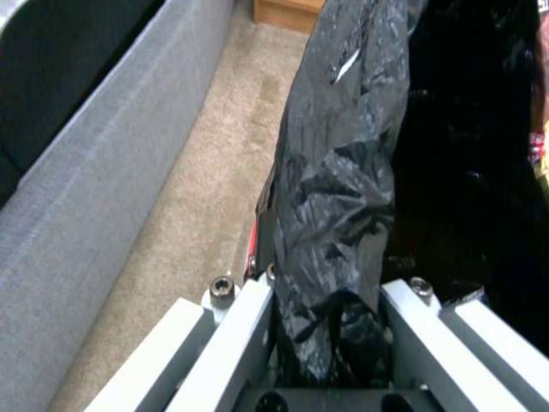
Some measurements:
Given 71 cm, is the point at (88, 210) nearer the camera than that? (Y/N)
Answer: Y
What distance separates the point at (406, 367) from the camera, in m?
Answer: approx. 0.077 m
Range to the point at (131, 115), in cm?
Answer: approx. 40.1 cm
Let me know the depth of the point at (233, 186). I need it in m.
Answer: approx. 0.570 m
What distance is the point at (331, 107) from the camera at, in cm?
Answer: approx. 8.5 cm
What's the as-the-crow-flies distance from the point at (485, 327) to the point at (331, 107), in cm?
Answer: approx. 6.2 cm
